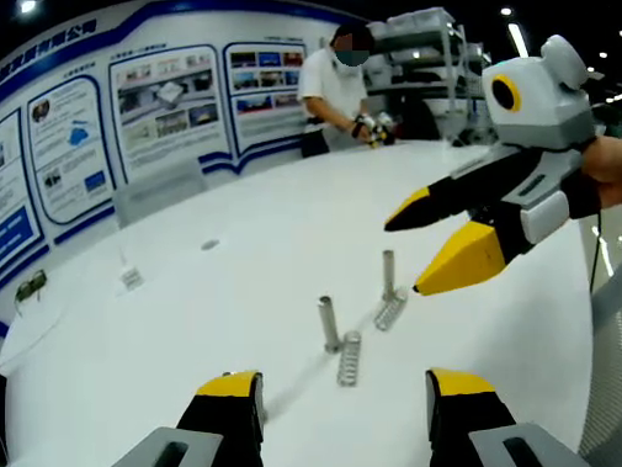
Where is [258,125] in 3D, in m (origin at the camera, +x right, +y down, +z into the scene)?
(-0.522, -1.035, 2.319)

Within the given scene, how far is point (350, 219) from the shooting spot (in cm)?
49.3

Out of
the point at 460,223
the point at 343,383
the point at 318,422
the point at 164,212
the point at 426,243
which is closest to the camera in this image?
the point at 318,422

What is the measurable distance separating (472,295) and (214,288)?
33.4 centimetres

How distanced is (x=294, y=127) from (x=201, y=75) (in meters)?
1.147

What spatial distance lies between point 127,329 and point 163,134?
198.1 cm

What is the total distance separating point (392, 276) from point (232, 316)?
189 millimetres

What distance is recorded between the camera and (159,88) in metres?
1.598

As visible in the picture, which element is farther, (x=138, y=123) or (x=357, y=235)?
(x=138, y=123)

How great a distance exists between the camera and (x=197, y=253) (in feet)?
1.555

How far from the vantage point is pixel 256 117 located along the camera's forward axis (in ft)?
7.487

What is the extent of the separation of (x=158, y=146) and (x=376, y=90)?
6.826ft

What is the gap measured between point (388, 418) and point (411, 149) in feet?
4.427

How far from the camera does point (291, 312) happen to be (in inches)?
11.08

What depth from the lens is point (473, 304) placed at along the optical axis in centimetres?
23.1

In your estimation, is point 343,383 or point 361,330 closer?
point 343,383

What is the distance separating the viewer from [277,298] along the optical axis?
30.9 cm

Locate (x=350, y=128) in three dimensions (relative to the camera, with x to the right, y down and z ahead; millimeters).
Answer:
(206, -581, 1352)

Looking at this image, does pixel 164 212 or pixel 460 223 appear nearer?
pixel 460 223

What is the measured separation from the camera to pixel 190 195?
3.455 feet

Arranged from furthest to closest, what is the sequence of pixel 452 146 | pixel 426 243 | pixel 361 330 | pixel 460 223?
pixel 452 146
pixel 460 223
pixel 426 243
pixel 361 330

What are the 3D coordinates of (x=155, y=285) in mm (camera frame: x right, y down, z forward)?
(-270, 83, 386)

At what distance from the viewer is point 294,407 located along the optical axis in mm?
173
